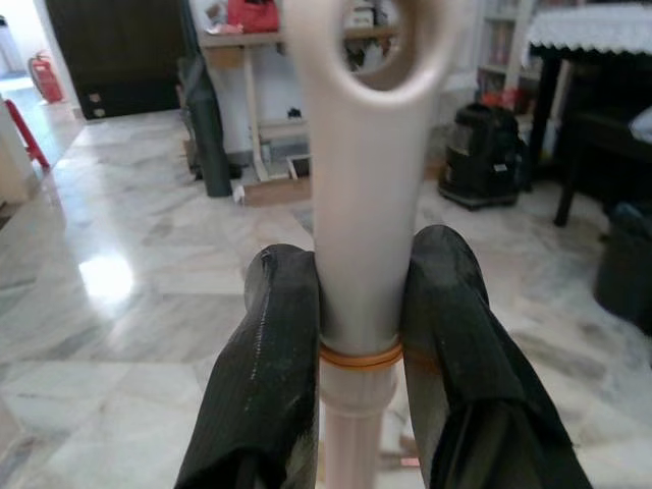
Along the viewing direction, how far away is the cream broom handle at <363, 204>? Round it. 7 cm.
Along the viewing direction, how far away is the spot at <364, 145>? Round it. 7 cm.
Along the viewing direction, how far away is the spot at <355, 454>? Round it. 13 cm.
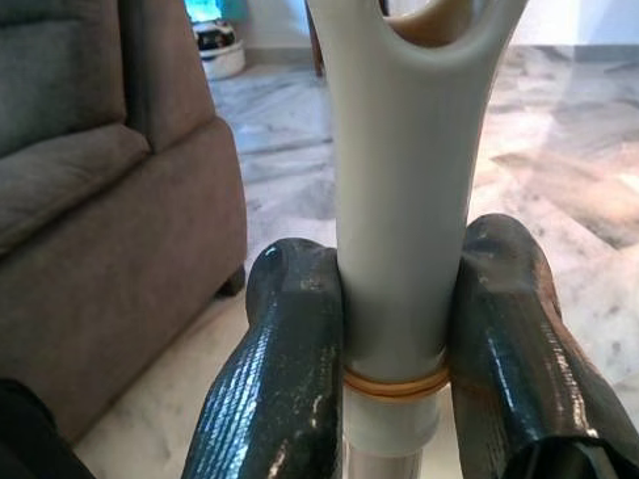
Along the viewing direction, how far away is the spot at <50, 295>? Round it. 86 cm.
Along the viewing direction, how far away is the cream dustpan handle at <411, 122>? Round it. 7 cm.
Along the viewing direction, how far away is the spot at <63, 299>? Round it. 87 cm.
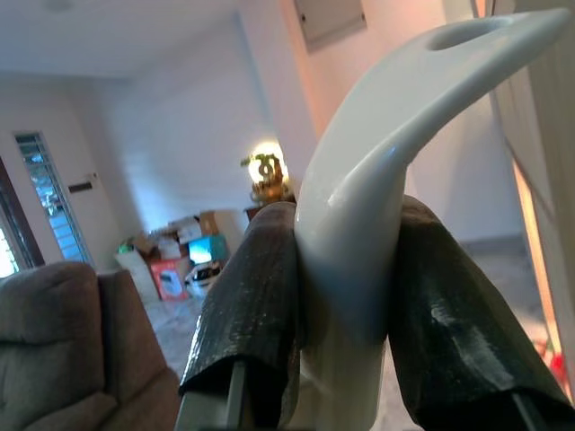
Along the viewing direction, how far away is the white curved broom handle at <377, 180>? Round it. 6 cm.
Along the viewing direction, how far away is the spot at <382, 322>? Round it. 7 cm.
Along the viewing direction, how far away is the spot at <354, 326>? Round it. 7 cm.
